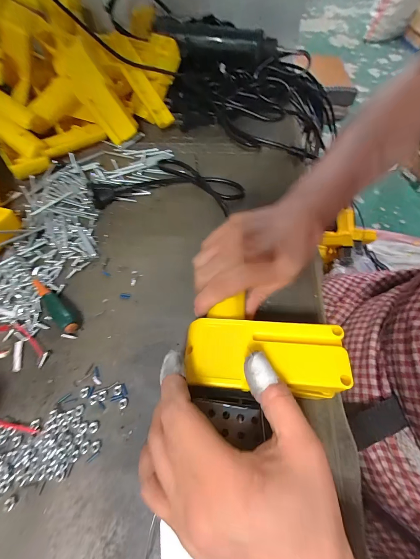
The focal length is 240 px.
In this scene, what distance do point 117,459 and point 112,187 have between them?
0.286 metres

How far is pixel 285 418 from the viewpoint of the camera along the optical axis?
0.426ft

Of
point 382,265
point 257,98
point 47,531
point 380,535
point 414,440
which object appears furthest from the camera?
point 382,265

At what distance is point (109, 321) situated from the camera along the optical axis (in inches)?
9.31

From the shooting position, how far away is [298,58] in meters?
0.412

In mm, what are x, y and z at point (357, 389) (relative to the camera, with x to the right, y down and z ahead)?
(161, 120, 263)

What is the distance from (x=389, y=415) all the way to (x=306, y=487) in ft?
0.552

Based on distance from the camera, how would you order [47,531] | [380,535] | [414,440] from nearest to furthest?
[47,531], [414,440], [380,535]

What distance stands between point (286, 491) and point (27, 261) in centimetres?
31.6

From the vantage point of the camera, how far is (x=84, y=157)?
1.207ft

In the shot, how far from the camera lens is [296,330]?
0.173 meters

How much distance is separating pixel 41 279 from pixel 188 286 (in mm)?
159

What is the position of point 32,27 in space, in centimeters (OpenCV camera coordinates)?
(-24.4, -34.7, 33.0)

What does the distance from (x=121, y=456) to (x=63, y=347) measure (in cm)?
10.9

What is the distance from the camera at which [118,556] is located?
156mm

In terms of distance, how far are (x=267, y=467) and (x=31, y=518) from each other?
17.4 cm

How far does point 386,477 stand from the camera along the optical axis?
0.233 metres

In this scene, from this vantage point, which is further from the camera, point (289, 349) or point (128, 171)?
point (128, 171)

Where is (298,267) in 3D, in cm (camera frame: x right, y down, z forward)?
(7.4, -1.0, 20.2)

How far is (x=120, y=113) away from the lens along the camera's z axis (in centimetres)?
34.6

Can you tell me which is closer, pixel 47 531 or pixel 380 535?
pixel 47 531

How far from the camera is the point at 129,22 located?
0.442m

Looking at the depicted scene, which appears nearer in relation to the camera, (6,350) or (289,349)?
(289,349)
